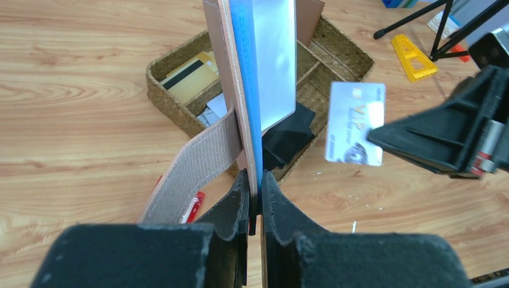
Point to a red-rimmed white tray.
not visible
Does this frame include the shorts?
no
